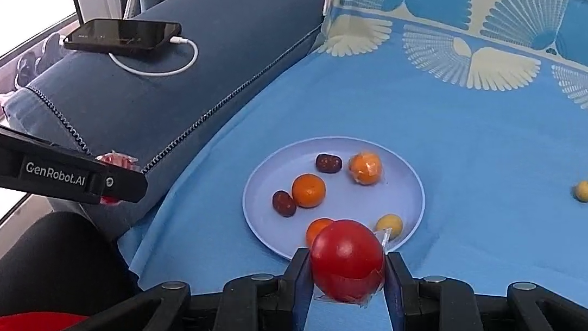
If you subtract the horizontal image position of the small yellow fruit @ (582, 191) from that of the smooth wrapped red fruit @ (348, 257), measured from the left edge, is the result positive?
Answer: no
The small yellow fruit @ (582, 191) should sit in the middle of the final image. Adding canvas is not allowed, only trimming: which side, left or right?
Answer: left
To touch the small yellow fruit @ (582, 191), would the camera have to travel farther than the smooth wrapped red fruit @ (348, 257) is from it?
Answer: yes
